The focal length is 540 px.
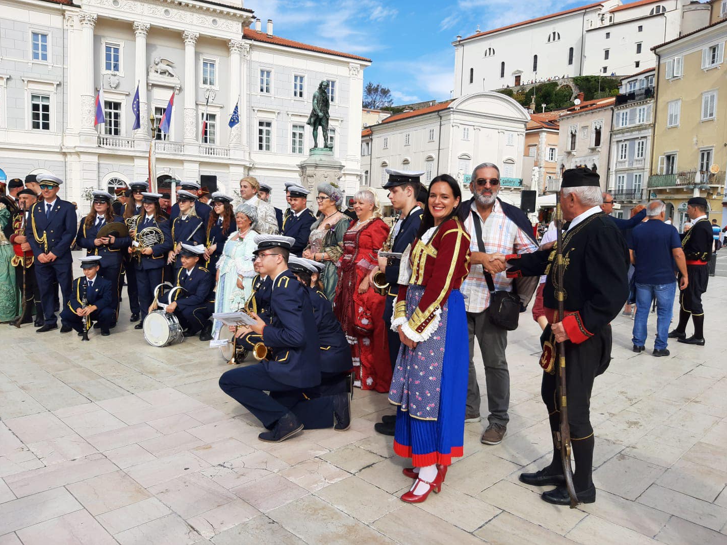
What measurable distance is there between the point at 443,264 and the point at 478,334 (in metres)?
1.35

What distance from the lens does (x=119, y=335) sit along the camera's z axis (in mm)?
7764

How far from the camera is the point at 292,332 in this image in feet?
12.9

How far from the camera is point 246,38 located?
36.5m

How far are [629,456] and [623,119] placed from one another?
1831 inches

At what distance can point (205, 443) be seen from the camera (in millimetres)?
4222

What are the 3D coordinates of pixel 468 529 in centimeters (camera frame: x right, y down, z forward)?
(60, 147, 310)

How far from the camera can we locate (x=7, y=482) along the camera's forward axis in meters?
3.57

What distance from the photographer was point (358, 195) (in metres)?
5.37

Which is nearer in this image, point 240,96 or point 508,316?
point 508,316

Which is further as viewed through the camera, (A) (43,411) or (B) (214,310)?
(B) (214,310)

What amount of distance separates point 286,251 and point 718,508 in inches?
133

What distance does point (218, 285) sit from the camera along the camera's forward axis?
6948 mm

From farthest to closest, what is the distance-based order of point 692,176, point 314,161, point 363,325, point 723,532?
point 692,176
point 314,161
point 363,325
point 723,532

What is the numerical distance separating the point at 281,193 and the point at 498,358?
3686 cm

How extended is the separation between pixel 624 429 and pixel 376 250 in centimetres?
274

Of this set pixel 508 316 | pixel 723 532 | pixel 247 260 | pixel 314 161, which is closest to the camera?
pixel 723 532

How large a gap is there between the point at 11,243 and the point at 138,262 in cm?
190

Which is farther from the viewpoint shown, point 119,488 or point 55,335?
point 55,335

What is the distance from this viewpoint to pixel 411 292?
11.5ft

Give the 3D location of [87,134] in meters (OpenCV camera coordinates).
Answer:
(-16.14, -8.04, 31.62)

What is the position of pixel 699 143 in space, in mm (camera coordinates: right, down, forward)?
(22361, -8585, 36043)

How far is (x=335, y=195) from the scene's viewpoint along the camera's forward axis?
6.27 metres
